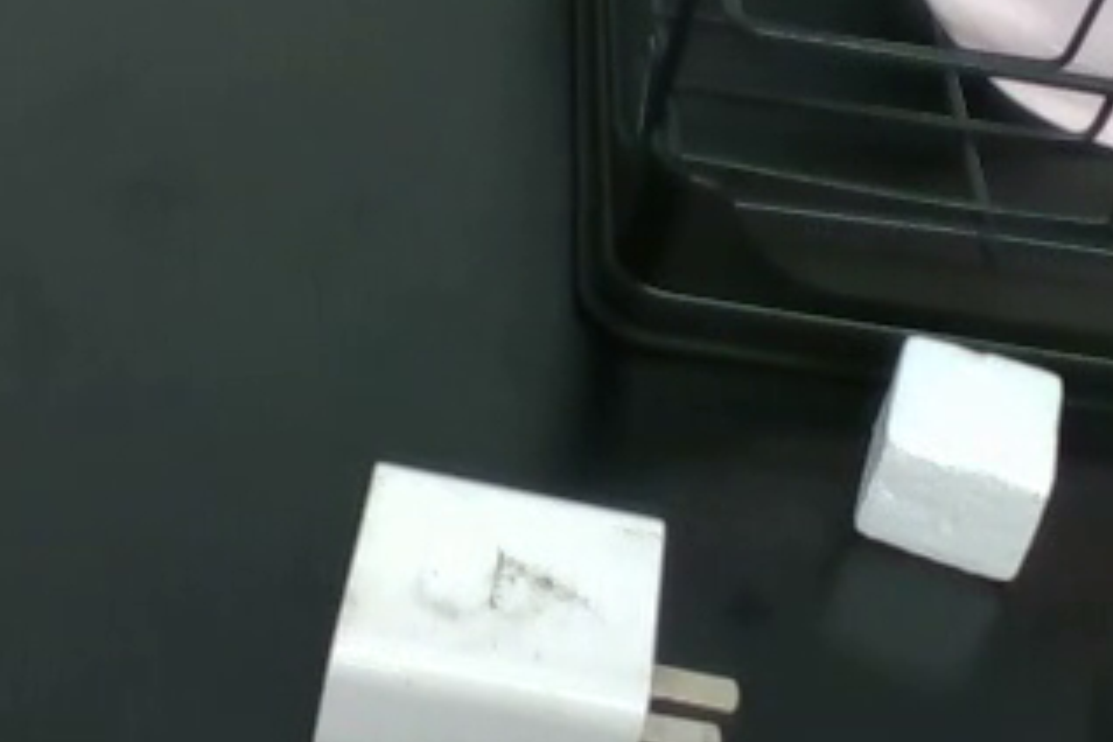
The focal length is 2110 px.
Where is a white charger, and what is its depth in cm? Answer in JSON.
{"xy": [498, 617], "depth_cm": 36.0}
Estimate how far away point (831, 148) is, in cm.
49.1
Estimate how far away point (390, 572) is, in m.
0.361
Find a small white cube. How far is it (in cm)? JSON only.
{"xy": [957, 484], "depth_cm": 41.4}
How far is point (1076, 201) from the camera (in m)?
0.497
